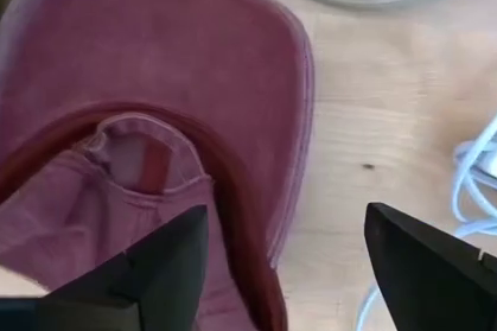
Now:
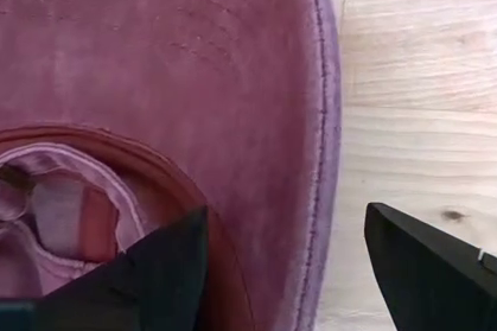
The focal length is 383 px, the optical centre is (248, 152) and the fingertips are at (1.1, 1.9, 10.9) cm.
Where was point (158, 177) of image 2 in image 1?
[203, 138]
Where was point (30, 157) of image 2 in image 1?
[123, 121]
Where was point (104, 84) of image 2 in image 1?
[172, 81]
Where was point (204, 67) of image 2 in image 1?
[235, 75]
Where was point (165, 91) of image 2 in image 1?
[209, 87]
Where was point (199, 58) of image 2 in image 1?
[233, 70]
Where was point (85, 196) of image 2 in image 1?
[148, 150]
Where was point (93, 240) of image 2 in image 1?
[150, 179]
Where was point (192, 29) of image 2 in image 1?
[229, 54]
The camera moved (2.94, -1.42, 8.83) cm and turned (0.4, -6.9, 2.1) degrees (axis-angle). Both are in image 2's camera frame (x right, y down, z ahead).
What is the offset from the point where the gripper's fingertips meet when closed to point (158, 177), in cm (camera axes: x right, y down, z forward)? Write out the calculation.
Match in image 1: (203, 138)
Lens distortion: small
With the camera's turn undone = (203, 138) rotated by (-0.4, 6.9, -2.1) degrees = (249, 142)
Shift in x = 249 − 158 = 91 px
Pixels from centre = 249 − 248 = 1 px
Depth = (focal length × move right − pixels from centre × move ahead) ÷ shift = (383 × 2.94 − 1 × 8.83) ÷ 91 = (1126.02 − 8.83) ÷ 91 = 1117.19 ÷ 91 = 12.3 cm
Right of the camera = (x − centre x) × depth ÷ focal length = (158 − 248) × 12.3 ÷ 383 = -2.9 cm
Down from the camera = (y − centre y) × depth ÷ focal length = (177 − 152) × 12.3 ÷ 383 = 0.8 cm
From the fingertips = (right, down, depth) − fingertips = (-2.9, 0.8, 12.3) − (1.1, 1.9, 10.9) = (-4.0, -1.1, 1.4) cm
Between the fingers? no
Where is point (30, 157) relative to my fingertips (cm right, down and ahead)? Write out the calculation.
Match in image 1: (123, 121)
Lens distortion: small
With the camera's turn undone = (123, 121) rotated by (-0.4, 6.9, -2.1) degrees = (171, 128)
Shift in x = 171 − 30 = 141 px
Pixels from centre = 171 − 248 = -77 px
Depth = (focal length × move right − pixels from centre × move ahead) ÷ shift = (383 × 2.94 − (-77) × 8.83) ÷ 141 = (1126.02 − (-679.91)) ÷ 141 = 1805.93 ÷ 141 = 12.8 cm
Right of the camera = (x − centre x) × depth ÷ focal length = (30 − 248) × 12.8 ÷ 383 = -7.3 cm
Down from the camera = (y − centre y) × depth ÷ focal length = (157 − 152) × 12.8 ÷ 383 = 0.2 cm
From the fingertips = (right, down, depth) − fingertips = (-7.3, 0.2, 12.8) − (1.1, 1.9, 10.9) = (-8.4, -1.7, 1.9) cm
Between the fingers? no
